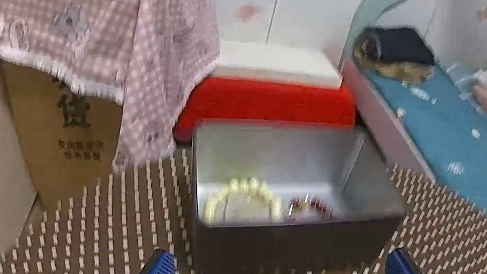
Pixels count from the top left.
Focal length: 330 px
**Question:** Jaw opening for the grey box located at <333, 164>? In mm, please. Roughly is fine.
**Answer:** 115 mm

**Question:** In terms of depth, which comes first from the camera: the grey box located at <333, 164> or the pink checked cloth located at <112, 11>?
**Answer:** the grey box

